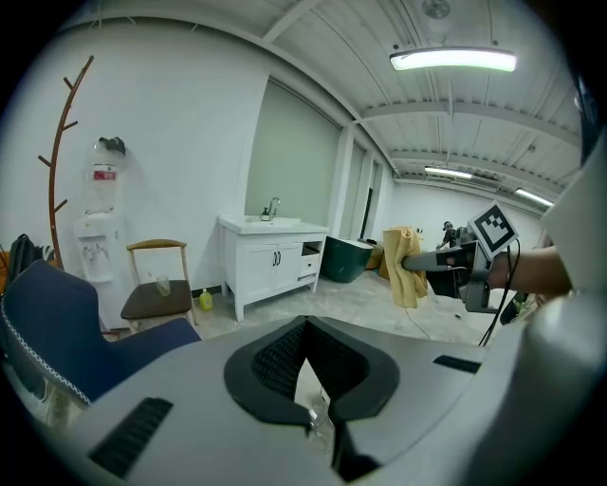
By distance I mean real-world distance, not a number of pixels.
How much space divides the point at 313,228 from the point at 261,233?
586 millimetres

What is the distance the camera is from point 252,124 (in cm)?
114.9

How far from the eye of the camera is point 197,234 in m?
1.119

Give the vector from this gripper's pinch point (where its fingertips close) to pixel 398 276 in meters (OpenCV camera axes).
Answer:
(0.168, 0.008, 0.125)

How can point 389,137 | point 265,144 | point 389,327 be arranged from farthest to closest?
point 389,137 > point 265,144 > point 389,327

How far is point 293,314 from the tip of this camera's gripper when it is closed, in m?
1.354

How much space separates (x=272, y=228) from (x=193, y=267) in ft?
2.889

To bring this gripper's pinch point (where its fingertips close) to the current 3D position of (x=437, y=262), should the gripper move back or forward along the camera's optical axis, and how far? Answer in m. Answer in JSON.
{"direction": "forward", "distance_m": 0.066}

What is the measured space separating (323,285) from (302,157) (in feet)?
5.990

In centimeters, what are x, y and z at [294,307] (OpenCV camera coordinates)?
(-10.1, 65.5, 141.1)

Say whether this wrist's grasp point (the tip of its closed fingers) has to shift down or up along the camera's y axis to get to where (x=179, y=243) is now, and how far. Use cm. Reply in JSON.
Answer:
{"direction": "up", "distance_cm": 5.6}

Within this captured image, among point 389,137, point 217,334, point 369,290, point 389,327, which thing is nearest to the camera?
point 217,334

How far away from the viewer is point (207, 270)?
124.6cm

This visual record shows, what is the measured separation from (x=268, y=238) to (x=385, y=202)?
444.8 cm

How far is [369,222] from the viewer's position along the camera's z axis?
12.799ft

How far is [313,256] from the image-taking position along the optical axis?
1.561 meters

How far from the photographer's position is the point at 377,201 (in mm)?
3719

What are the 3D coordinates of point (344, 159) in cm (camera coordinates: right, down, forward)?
(71.8, -149.0, 228.0)

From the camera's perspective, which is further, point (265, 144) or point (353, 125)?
point (353, 125)

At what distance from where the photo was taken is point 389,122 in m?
2.065

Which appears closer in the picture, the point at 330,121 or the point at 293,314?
the point at 293,314

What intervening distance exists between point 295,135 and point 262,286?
6.201 feet

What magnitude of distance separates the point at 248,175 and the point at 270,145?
464 mm

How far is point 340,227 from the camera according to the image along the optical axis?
295.4 cm

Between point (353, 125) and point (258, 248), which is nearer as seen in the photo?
point (258, 248)

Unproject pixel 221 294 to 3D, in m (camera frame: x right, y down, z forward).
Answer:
(-0.886, 0.546, 1.366)

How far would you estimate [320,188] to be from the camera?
2226mm
